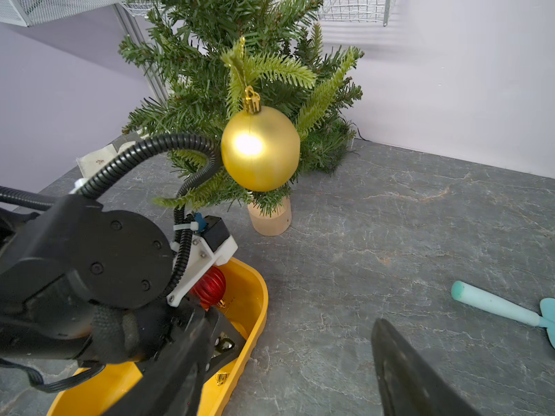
Q1. Determine whether the matte gold ornament located at (259, 136) is wider than 3 centimeters. True or false?
A1. true

Q2. Work out which of the ribbed red ornament located at (208, 289) and the matte gold ornament located at (259, 136) is closer to the camera.
A2. The matte gold ornament, I think.

